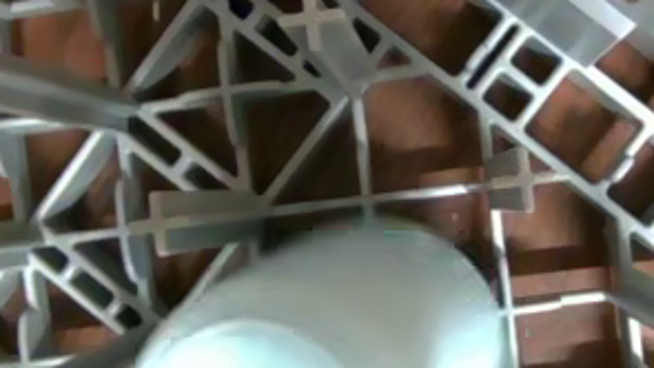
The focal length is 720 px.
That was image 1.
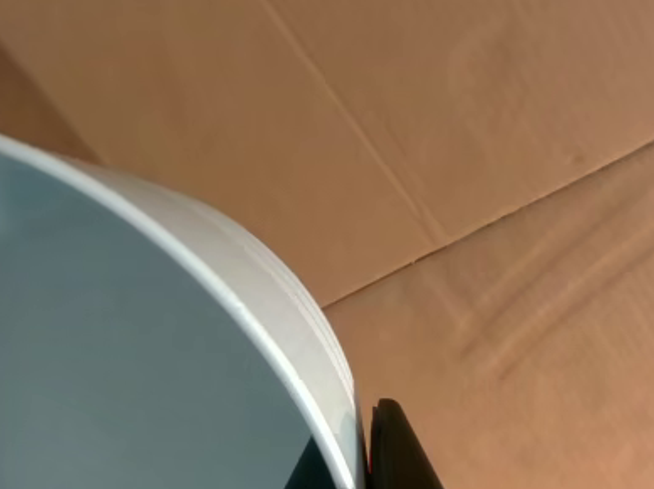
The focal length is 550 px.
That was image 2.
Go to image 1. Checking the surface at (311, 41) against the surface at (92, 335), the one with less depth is the surface at (311, 41).
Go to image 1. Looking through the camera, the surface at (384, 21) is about 236 millimetres away.
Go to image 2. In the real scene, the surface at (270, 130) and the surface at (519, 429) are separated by 275 millimetres, point to point.
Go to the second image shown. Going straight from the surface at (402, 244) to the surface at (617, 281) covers 132 millimetres.
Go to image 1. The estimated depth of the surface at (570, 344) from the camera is 223 millimetres.
